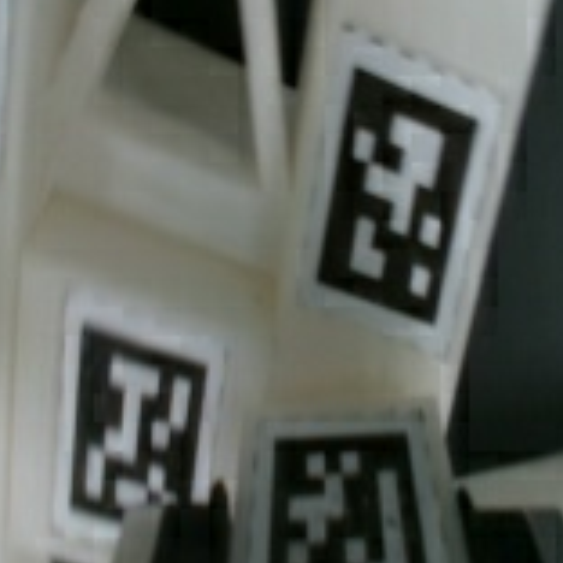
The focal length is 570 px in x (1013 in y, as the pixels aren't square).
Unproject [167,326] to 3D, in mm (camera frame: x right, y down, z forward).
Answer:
(-24, 5, 121)

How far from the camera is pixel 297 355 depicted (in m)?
0.121

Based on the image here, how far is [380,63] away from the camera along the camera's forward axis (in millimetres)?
109

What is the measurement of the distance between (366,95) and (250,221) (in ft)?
0.097

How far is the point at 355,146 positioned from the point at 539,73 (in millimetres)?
92

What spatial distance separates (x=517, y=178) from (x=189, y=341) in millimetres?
116

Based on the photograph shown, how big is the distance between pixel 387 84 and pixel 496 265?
9.5cm

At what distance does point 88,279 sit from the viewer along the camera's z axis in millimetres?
119

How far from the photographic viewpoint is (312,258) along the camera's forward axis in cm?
11.8

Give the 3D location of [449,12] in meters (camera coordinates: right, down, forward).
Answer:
(0.032, -0.029, 0.108)

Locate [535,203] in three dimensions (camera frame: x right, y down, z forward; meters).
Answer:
(0.083, -0.014, 0.184)

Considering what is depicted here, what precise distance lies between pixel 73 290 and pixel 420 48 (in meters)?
0.075

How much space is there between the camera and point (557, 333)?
19.4 cm

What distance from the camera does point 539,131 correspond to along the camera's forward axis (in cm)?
17.8

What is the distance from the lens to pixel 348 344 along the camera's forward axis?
0.121 metres

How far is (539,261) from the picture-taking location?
0.618 ft

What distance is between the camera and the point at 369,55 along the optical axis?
0.109m
